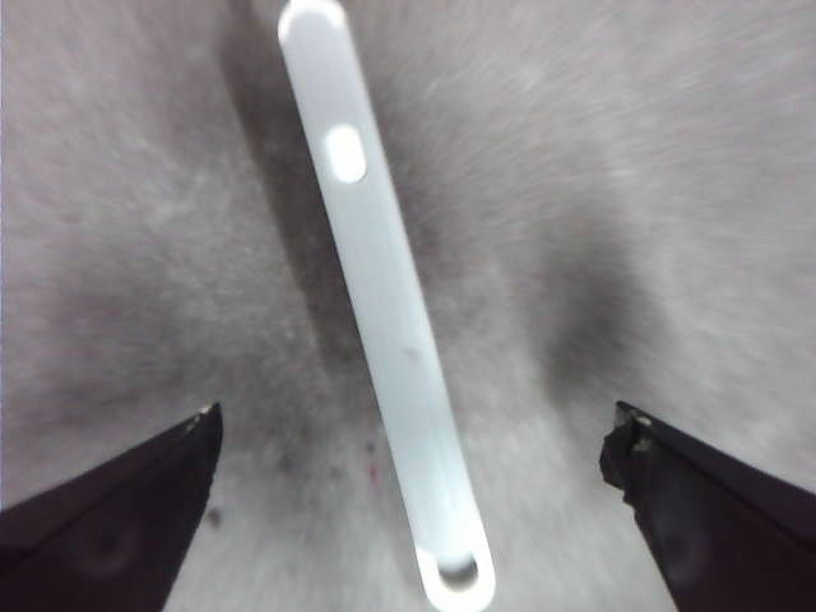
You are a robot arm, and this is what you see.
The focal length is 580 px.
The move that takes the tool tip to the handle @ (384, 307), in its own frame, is 0.4 in left, 0.6 in up and 1.4 in forward.
